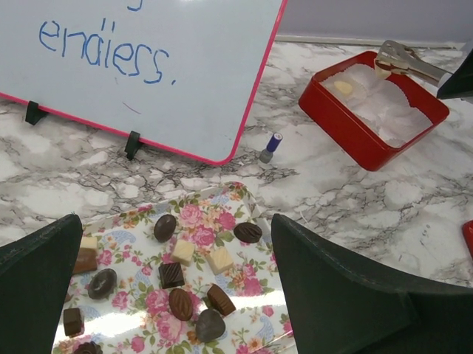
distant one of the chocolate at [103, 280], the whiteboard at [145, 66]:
The whiteboard.
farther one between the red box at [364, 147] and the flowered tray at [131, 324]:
The red box.
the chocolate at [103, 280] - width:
26 millimetres.
